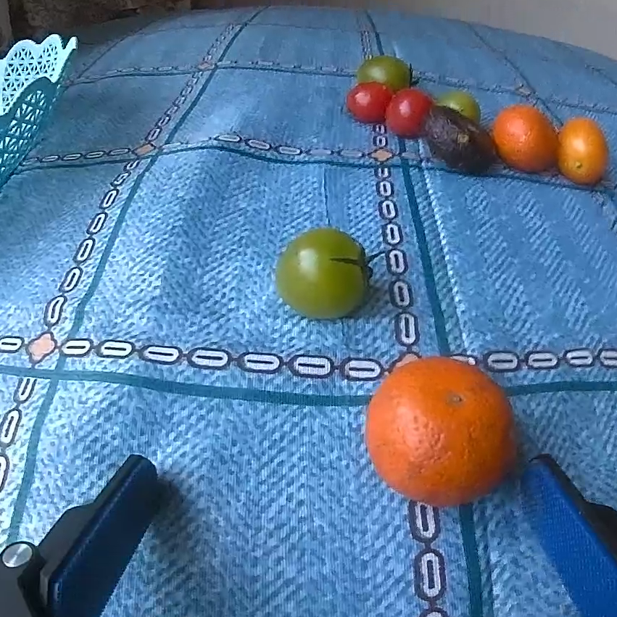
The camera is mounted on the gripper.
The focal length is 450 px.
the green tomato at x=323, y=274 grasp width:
2.9 cm
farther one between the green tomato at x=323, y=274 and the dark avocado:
the dark avocado
